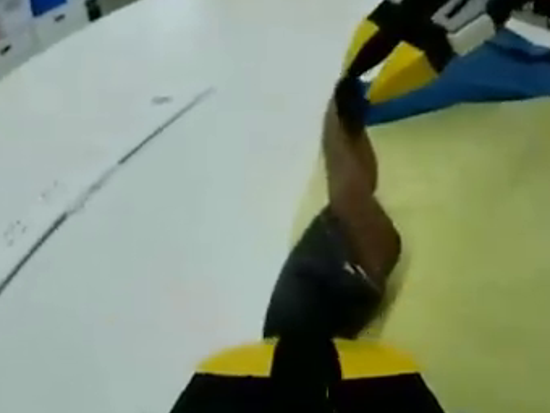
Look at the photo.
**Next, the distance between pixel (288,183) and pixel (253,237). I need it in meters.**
0.041m

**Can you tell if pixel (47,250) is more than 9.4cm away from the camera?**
Yes

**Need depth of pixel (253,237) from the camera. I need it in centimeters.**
17.0cm

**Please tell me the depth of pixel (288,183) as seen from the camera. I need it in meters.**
0.193m

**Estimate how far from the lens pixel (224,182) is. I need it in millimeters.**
201mm

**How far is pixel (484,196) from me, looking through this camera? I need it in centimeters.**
15.8cm

